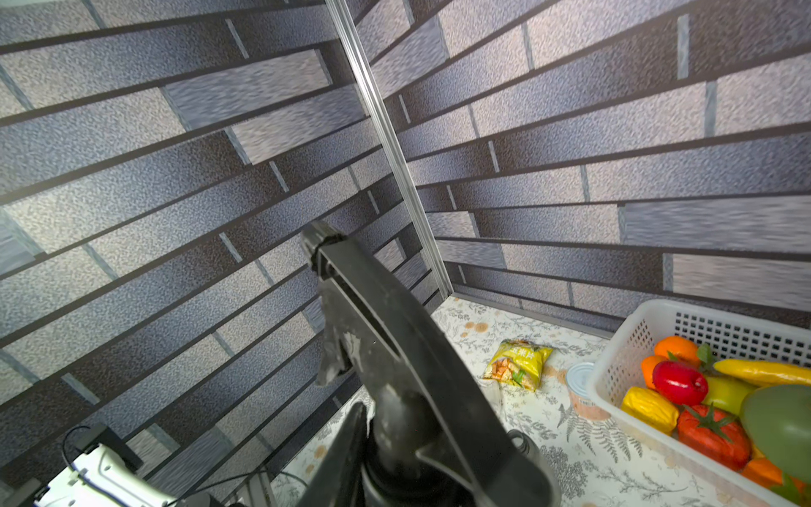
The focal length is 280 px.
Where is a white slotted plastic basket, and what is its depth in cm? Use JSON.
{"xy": [741, 336], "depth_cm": 46.6}
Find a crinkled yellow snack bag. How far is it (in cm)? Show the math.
Position in the image: (519, 358)
Edges: (512, 384), (524, 340)
Apparent size = √((524 - 512)² + (384 - 340)²) = 46 px
Actual size ≈ 10.0 cm
Distance = focal length × actual size / apparent size = 280 × 10.0 / 46 = 60.9 cm
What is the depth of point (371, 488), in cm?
7.5
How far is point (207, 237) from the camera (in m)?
0.61
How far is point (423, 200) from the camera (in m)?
0.93
